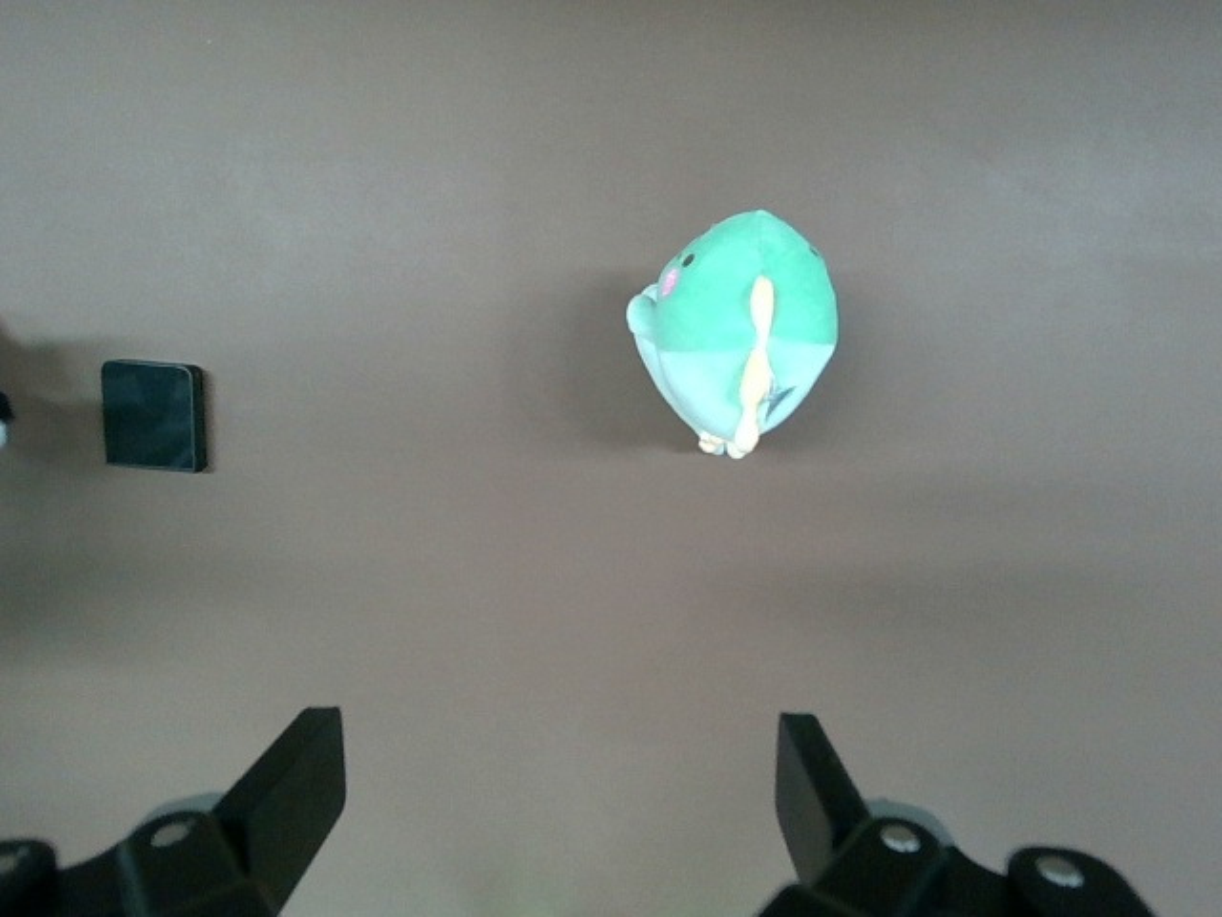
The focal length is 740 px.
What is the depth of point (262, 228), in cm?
55.7
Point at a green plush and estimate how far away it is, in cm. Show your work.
Location: (736, 325)
Endpoints: (672, 260), (805, 397)
Size in pixels = √((805 - 672)² + (397 - 260)²) = 191 px
Actual size ≈ 10.8 cm
Depth = focal length · actual size / size in pixels = 740 · 10.8 / 191 = 41.8 cm
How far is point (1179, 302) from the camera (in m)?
0.55
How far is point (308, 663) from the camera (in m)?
0.63
